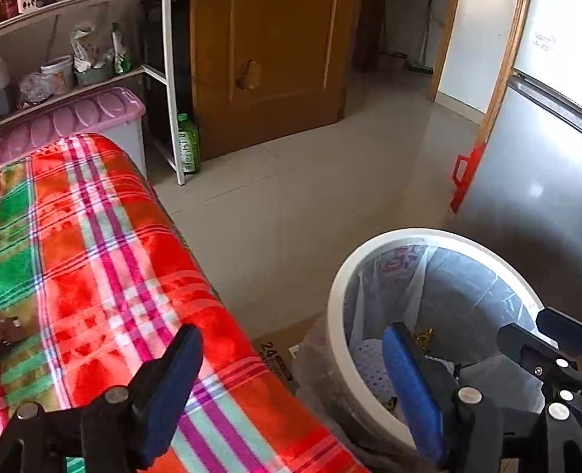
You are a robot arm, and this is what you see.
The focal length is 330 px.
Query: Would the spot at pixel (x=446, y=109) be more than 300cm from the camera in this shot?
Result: No.
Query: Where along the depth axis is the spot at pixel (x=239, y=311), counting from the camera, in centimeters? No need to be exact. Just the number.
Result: 81
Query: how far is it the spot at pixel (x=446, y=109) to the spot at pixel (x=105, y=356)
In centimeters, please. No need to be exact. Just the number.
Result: 257
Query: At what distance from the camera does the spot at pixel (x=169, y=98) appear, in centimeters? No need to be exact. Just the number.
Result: 91
